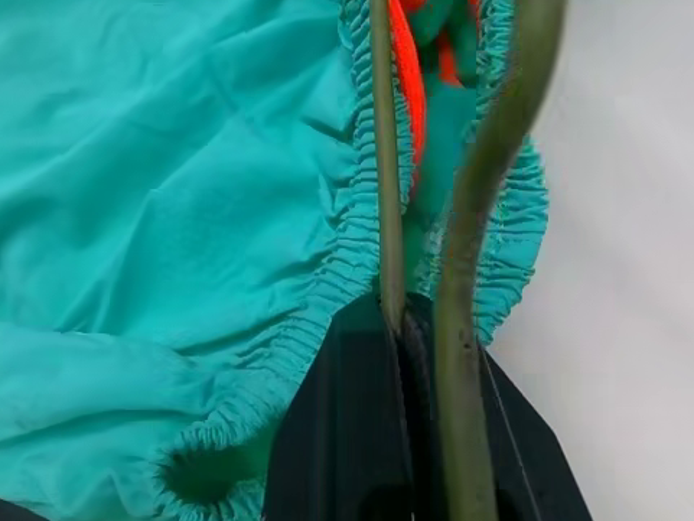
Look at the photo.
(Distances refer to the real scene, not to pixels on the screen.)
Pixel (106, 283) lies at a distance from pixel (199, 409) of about 1.6 inches.
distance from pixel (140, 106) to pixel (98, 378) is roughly 2.6 inches
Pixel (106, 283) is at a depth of 4.9 inches.
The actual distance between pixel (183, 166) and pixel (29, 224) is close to 1.7 inches.
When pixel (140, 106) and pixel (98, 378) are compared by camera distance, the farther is pixel (140, 106).
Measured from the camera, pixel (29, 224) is 5.4 inches away.
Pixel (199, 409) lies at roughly 4.1 inches from the camera.
